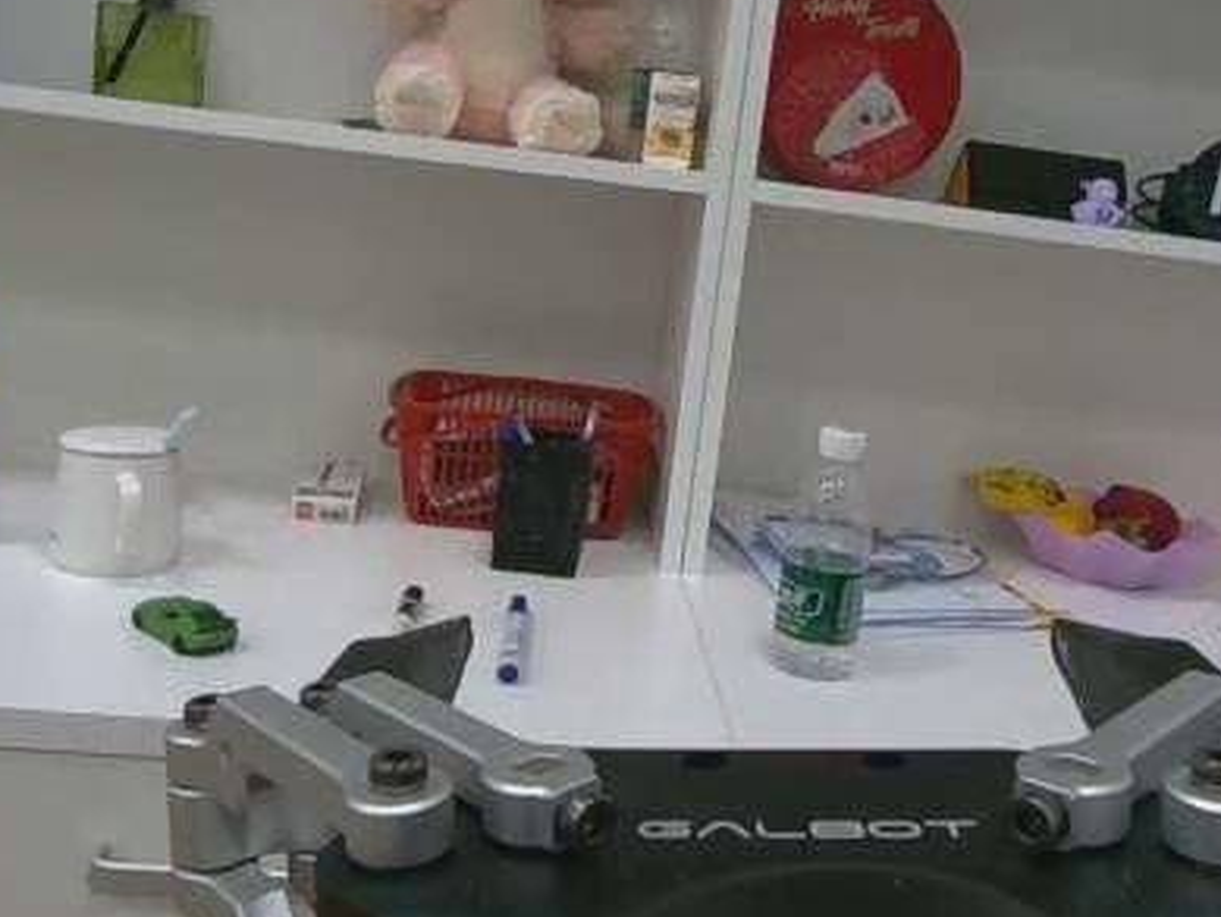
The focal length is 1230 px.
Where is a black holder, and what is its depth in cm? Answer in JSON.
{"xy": [547, 497], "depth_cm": 101.3}
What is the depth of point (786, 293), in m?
1.288
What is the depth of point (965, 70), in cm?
127.4
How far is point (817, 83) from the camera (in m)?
1.183
